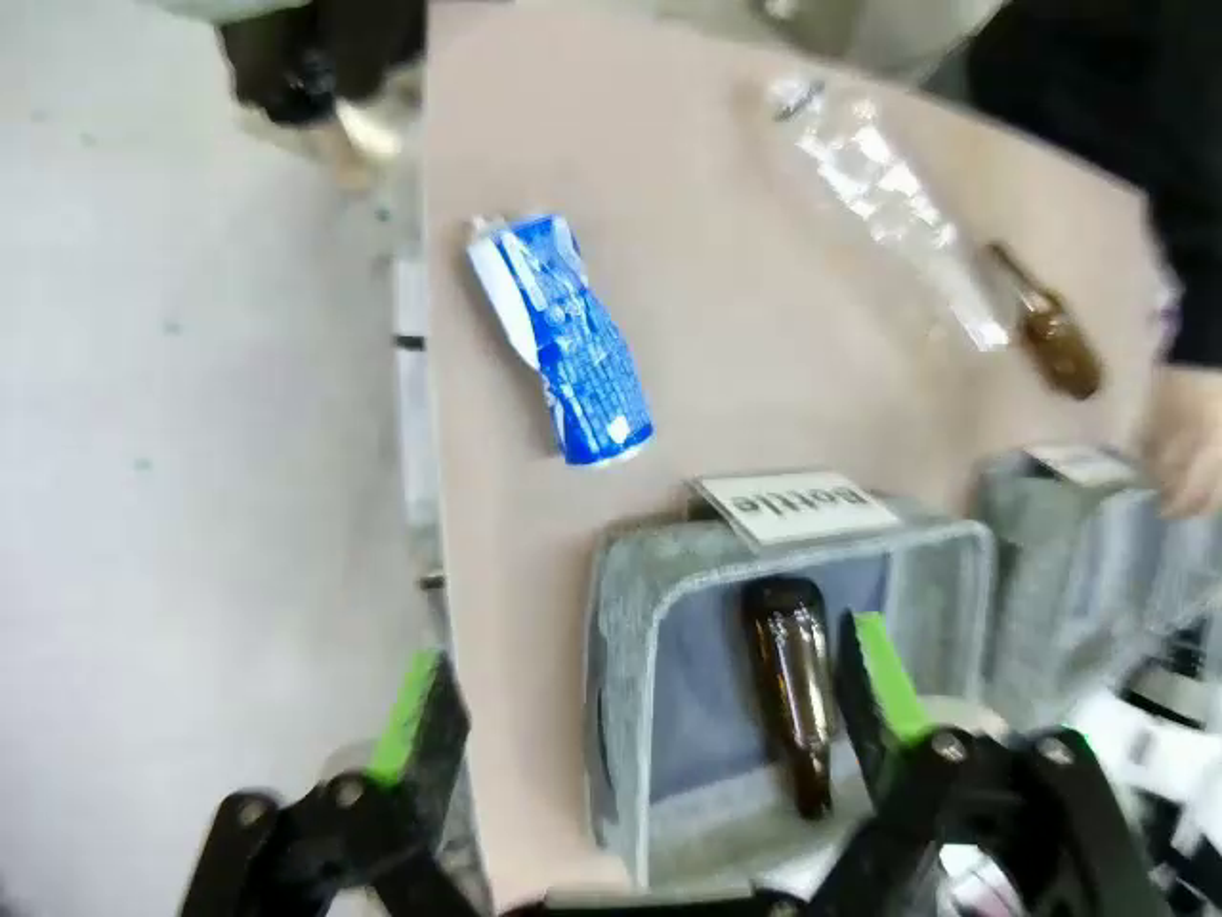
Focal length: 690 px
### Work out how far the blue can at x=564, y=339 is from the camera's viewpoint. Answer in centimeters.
33.5 cm

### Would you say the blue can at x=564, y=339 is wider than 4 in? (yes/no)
No

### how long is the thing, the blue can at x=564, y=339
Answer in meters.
0.131 m

